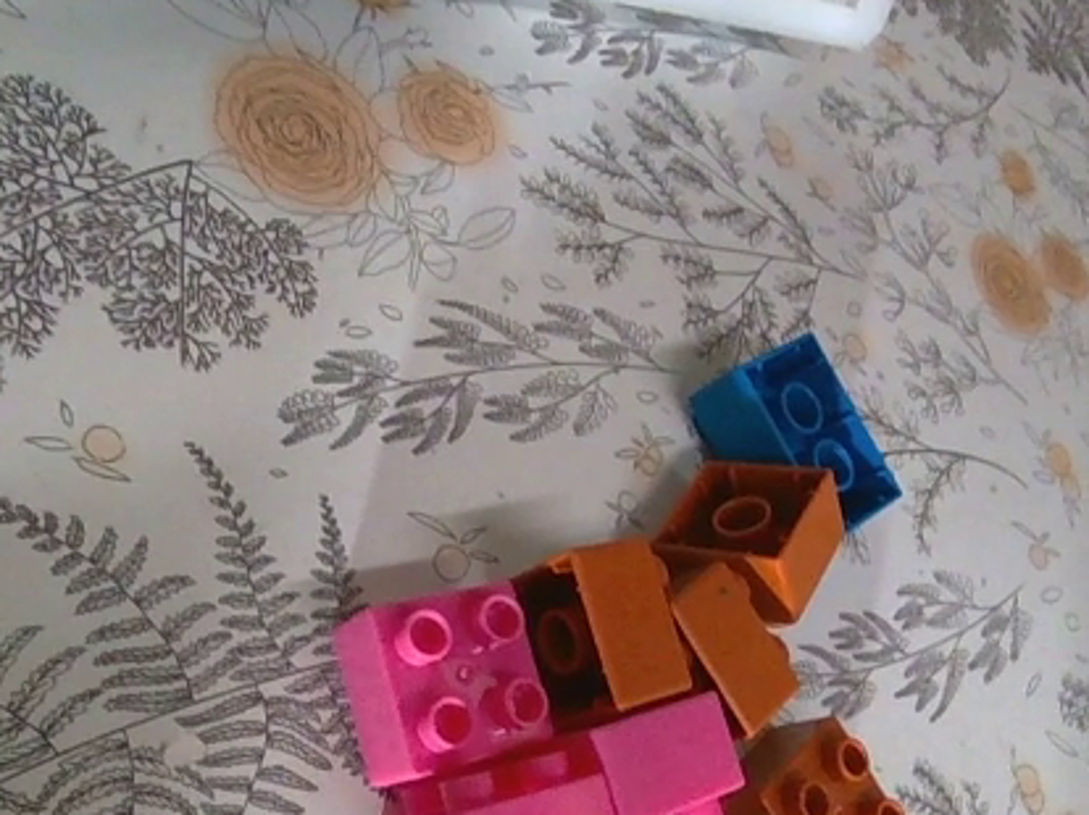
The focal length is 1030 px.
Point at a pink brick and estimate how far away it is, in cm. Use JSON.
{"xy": [666, 758], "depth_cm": 19.0}
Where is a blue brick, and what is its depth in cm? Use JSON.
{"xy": [777, 408], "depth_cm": 24.7}
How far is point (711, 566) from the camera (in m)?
0.21
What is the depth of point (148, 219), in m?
0.21
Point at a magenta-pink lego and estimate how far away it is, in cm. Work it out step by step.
Position in the image: (437, 671)
Edges: (350, 705), (531, 660)
Apparent size = sqrt((531 - 350)**2 + (705 - 660)**2) = 187 px
Actual size ~ 3.5 cm
Distance from the camera = focal length * actual size / apparent size = 1030 * 3.5 / 187 = 19.3 cm
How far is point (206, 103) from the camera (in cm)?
22.1
